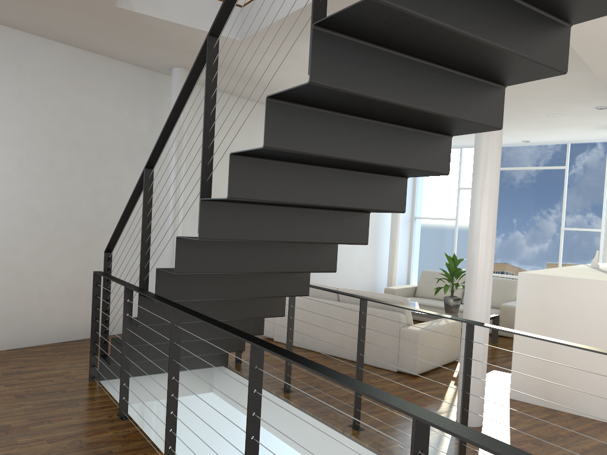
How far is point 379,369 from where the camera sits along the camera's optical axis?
4.03 meters

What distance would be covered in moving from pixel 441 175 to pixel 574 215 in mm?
5966

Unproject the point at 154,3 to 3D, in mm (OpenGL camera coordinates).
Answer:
(-992, 1584, -3497)

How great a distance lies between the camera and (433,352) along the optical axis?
4035 mm

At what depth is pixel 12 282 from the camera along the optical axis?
3.99 metres

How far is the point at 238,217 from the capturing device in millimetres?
2241

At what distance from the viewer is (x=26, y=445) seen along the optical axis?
2.40m

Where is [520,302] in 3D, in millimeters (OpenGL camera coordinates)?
(1426, -403, -3460)

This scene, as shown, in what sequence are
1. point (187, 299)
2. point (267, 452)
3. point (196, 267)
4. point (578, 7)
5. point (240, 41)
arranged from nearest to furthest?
point (578, 7) → point (196, 267) → point (187, 299) → point (240, 41) → point (267, 452)

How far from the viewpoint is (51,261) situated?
4.21m

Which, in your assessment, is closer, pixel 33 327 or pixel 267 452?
pixel 33 327

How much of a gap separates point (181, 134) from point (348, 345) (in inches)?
92.7

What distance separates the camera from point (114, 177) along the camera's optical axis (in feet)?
15.0

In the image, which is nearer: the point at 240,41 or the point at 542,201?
the point at 240,41

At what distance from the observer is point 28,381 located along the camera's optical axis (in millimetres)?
3287

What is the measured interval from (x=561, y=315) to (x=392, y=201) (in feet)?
5.39

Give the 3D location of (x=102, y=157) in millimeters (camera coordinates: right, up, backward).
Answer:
(-1719, 717, -4488)

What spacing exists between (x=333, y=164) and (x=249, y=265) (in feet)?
2.40

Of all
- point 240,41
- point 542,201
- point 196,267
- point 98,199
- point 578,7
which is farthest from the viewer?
point 542,201

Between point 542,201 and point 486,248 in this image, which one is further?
point 542,201

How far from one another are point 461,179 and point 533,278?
204 inches

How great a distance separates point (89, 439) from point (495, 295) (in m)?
4.89

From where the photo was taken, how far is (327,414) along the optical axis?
301 cm
